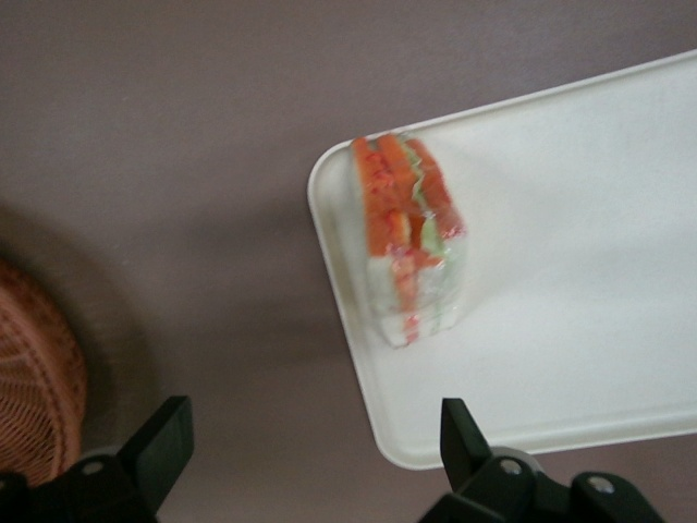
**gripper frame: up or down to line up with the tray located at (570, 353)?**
down

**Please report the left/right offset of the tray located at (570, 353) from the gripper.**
right 177 millimeters

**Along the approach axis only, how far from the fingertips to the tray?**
146 millimeters

